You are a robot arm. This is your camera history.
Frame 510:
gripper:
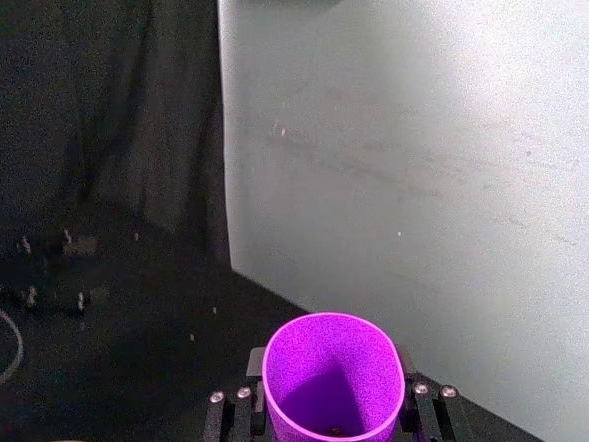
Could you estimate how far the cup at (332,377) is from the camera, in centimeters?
16.4
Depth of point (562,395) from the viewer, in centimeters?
67.5
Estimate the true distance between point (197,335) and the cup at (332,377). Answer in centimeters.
38.8
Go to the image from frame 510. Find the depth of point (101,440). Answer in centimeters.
37.5
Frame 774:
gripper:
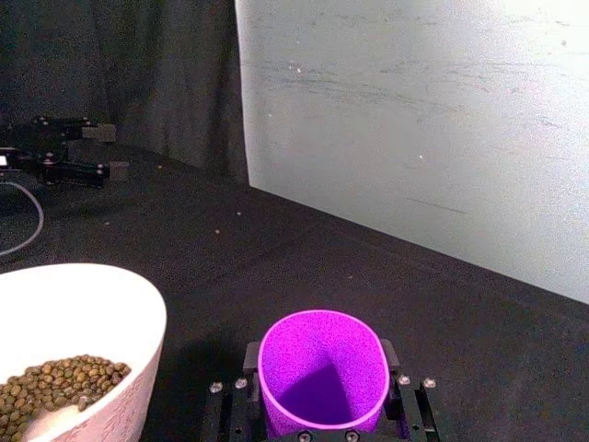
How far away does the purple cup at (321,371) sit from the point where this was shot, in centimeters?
16.4
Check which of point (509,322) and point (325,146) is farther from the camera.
point (325,146)
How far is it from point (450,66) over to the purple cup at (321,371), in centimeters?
63.9
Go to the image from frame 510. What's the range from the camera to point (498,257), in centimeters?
68.0
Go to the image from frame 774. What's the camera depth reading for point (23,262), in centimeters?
37.6
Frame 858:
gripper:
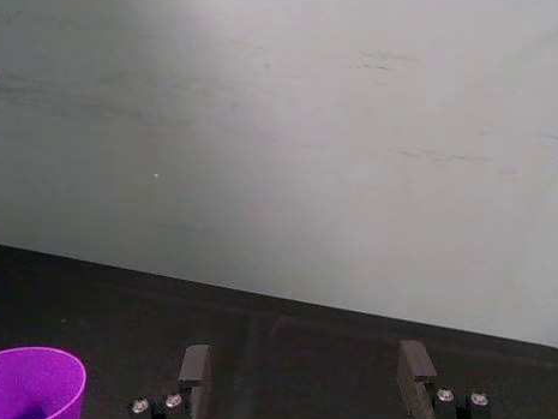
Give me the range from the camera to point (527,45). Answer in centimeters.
68.0
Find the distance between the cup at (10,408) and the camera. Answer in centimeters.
25.5
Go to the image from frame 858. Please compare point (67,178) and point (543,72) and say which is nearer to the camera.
point (543,72)
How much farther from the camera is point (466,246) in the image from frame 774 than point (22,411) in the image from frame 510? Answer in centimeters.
31.5
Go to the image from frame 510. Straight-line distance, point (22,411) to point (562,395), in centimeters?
79.6
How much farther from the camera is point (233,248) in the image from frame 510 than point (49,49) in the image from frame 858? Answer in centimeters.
33.3
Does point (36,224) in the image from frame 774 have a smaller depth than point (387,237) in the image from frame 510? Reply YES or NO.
YES
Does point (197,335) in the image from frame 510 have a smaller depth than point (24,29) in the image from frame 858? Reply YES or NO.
YES
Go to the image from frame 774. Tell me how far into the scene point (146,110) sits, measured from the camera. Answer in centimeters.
86.9
